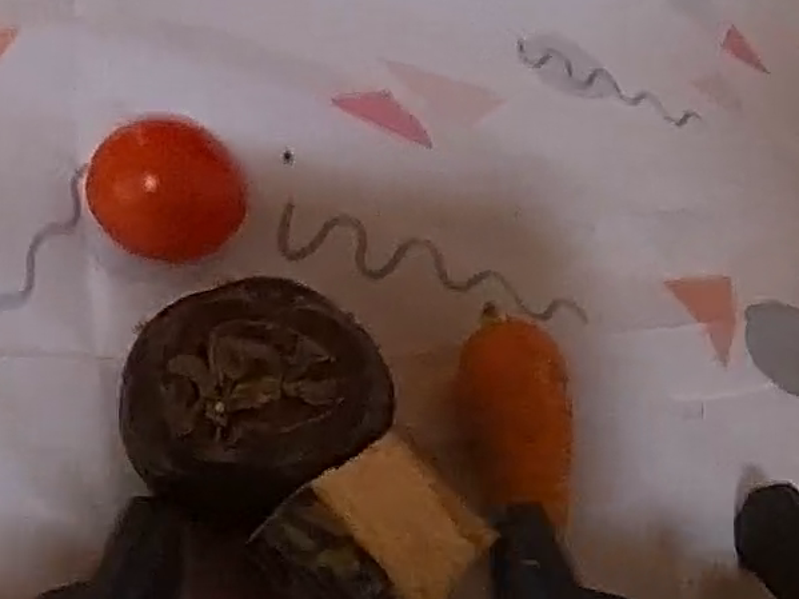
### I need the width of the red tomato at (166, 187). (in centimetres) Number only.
3.0

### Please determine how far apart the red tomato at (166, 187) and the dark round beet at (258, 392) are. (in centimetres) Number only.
4.7

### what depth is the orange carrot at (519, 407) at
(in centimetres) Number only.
14.0

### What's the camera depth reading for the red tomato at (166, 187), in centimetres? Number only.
14.5

